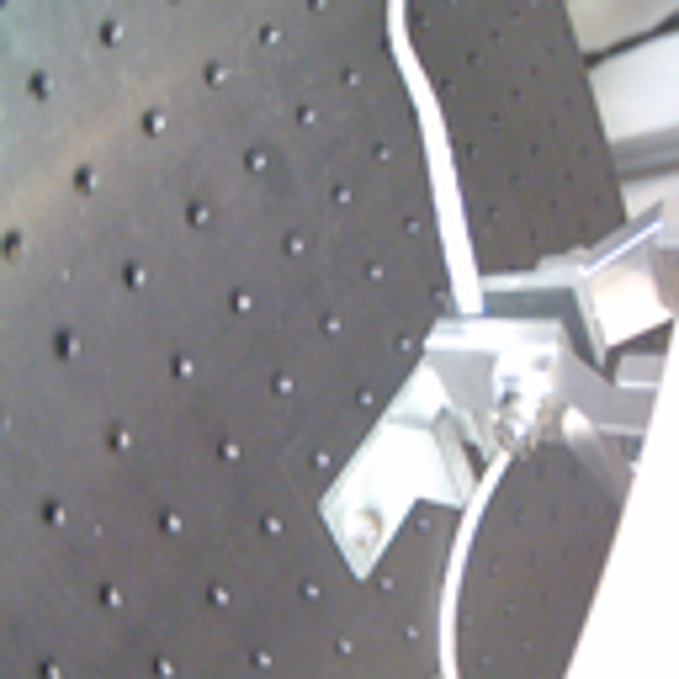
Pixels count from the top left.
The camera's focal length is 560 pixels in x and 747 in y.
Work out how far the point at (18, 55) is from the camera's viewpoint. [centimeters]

about 13.3 centimeters

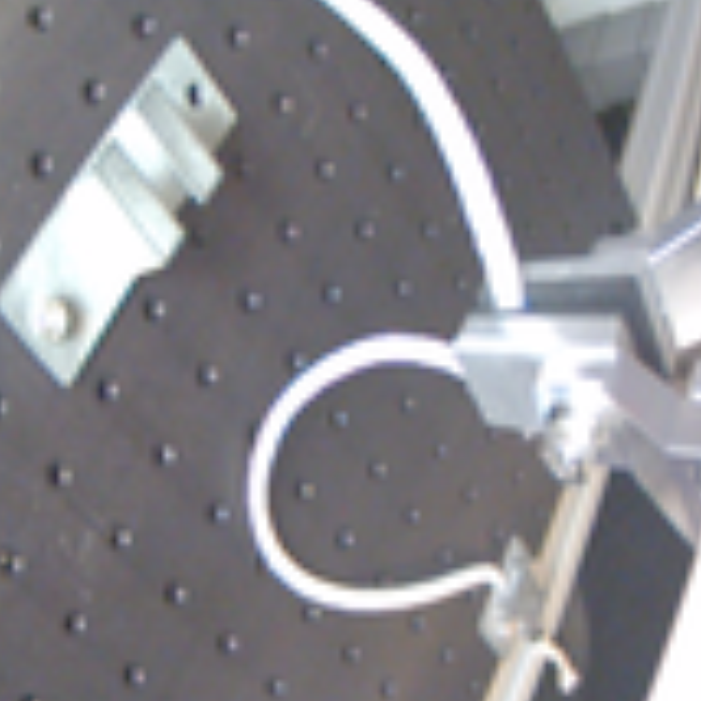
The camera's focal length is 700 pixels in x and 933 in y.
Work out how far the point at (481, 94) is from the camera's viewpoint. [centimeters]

about 31.0 centimeters

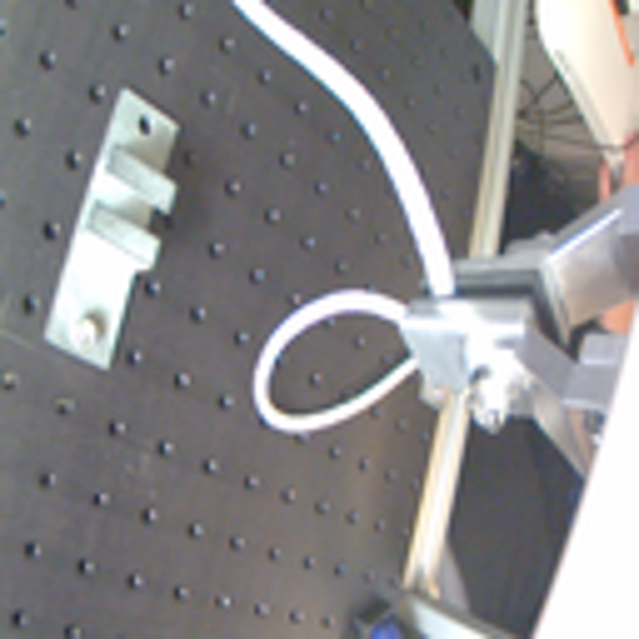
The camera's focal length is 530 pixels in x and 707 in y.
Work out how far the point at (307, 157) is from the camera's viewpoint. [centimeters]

about 28.1 centimeters

